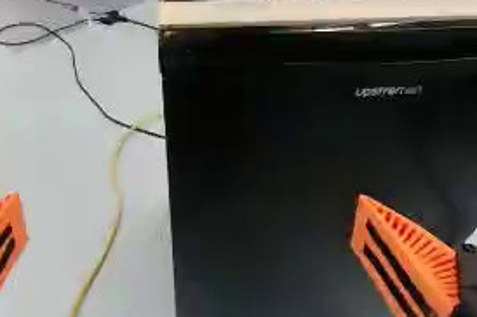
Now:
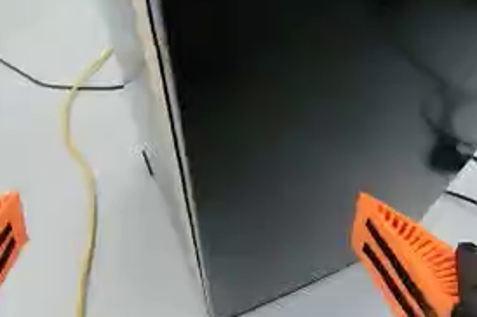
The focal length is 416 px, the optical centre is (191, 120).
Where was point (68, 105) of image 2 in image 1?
[122, 140]
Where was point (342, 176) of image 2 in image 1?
[302, 249]
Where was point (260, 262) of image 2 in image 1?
[227, 308]
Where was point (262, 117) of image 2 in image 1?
[231, 173]
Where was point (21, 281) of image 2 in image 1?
[38, 271]
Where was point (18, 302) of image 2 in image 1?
[30, 286]
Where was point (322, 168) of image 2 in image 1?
[283, 234]
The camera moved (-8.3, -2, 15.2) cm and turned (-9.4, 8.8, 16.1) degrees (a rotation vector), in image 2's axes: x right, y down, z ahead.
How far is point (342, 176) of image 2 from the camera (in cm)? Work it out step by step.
In image 1: (302, 249)
Lens distortion: small
Corrected for the turn = (302, 249) rotated by (9.4, -8.8, -16.1) degrees = (254, 150)
Disparity in x = 254 - 342 = -88 px
Pixels from centre = 254 - 191 = 63 px
Depth = (focal length * move right - pixels from centre * move ahead) / disparity = (416 * (-8.3) - 63 * 15.2) / (-88) = (-3452.8 - 957.6) / (-88) = -4410.4 / (-88) = 50.1 cm
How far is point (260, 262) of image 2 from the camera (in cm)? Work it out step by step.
In image 1: (227, 308)
Lens distortion: small
Corrected for the turn = (227, 308) rotated by (9.4, -8.8, -16.1) degrees = (202, 223)
Disparity in x = 202 - 260 = -58 px
Pixels from centre = 202 - 191 = 11 px
Depth = (focal length * move right - pixels from centre * move ahead) / disparity = (416 * (-8.3) - 11 * 15.2) / (-58) = (-3452.8 - 167.2) / (-58) = -3620 / (-58) = 62.4 cm
